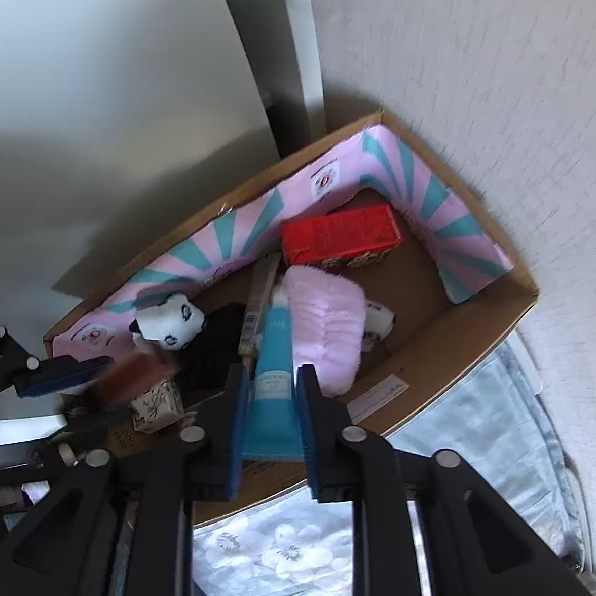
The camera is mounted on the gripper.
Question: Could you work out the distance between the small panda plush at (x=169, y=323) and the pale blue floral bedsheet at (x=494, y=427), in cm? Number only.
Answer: 29.5

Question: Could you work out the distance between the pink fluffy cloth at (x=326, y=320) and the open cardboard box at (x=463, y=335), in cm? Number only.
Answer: 9.2

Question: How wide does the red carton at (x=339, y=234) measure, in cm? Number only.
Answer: 4.3

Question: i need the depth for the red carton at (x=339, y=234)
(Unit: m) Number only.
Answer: 0.225

